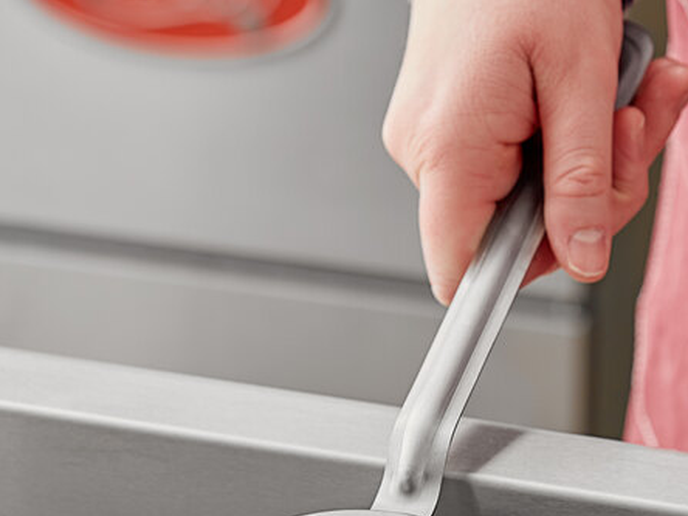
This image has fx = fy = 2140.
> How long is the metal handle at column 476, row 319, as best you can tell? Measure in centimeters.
15.0
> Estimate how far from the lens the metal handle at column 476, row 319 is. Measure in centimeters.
59.7
